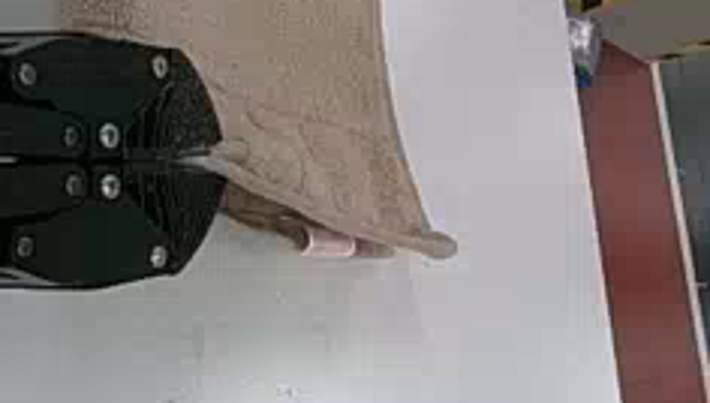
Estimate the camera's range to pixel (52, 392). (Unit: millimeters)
About 208 millimeters
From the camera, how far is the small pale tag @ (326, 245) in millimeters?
About 272 millimeters
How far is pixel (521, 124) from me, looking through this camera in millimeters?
About 410 millimeters
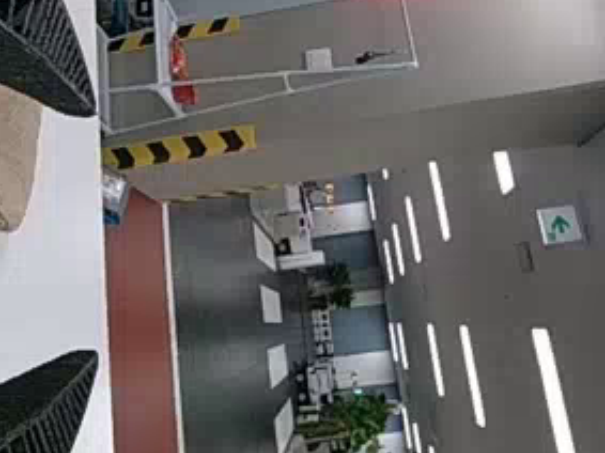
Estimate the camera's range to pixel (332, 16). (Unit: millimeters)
About 2346 millimeters
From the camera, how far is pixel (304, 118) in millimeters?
About 2238 millimeters
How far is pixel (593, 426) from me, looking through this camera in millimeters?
About 3207 millimeters
